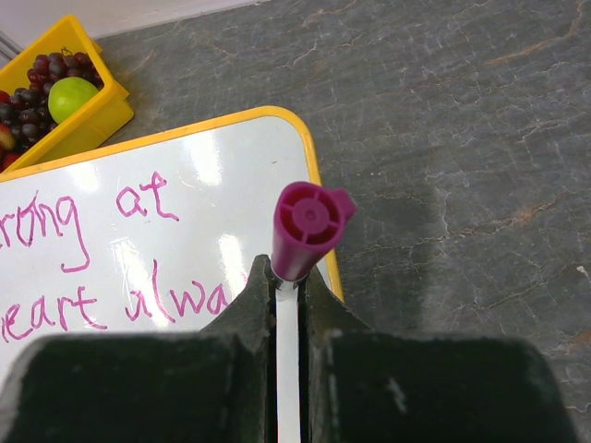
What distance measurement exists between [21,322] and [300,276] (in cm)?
27.4

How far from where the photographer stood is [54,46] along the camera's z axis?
22.94 inches

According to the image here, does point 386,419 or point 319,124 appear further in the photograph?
point 319,124

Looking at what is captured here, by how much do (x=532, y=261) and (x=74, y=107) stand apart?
556 mm

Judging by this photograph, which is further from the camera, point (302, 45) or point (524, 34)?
point (302, 45)

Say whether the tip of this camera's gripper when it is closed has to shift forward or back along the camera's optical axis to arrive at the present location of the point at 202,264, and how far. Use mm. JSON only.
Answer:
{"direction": "forward", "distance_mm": 77}

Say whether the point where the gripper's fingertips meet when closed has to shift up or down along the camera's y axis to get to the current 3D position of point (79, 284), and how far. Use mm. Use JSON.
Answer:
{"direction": "down", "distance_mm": 26}

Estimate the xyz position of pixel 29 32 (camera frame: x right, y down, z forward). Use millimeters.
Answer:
(-520, -372, 702)

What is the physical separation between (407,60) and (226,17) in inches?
11.68

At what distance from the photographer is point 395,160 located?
35.8 cm

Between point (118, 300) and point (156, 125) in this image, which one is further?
point (156, 125)

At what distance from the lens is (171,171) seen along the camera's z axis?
220 mm

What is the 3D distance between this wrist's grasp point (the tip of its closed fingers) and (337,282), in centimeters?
6.8

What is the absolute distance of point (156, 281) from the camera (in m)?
0.236

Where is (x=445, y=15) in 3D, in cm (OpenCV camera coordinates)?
(17.3, -23.6, 40.7)

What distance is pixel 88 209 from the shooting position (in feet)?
0.783

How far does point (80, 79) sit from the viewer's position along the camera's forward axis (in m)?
0.498

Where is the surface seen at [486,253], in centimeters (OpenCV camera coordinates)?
(16.0, 2.6, 29.8)

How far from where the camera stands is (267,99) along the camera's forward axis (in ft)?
1.465

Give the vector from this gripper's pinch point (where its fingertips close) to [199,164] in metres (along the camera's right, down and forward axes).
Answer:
(-0.054, -0.052, 0.066)

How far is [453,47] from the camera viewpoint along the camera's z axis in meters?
0.386

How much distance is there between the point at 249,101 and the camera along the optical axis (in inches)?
17.93

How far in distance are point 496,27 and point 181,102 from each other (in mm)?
392

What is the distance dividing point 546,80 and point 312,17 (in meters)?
0.290

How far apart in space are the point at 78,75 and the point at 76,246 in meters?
0.400

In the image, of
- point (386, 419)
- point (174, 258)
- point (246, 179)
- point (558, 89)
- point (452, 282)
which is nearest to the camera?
point (386, 419)

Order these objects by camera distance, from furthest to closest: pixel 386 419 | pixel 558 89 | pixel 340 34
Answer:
pixel 340 34 > pixel 558 89 > pixel 386 419
